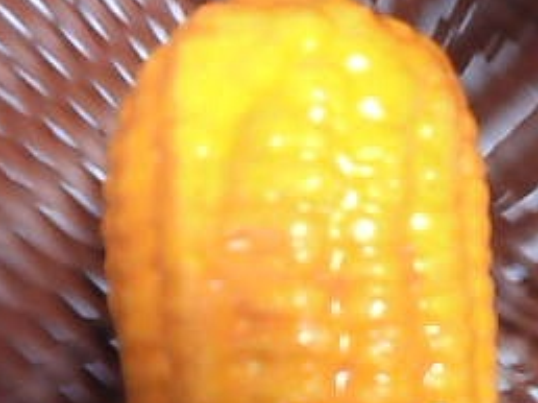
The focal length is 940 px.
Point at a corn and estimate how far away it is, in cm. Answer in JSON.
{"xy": [295, 222], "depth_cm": 10.2}
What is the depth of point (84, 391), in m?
0.170
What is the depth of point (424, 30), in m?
0.195
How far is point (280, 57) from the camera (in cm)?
10.7
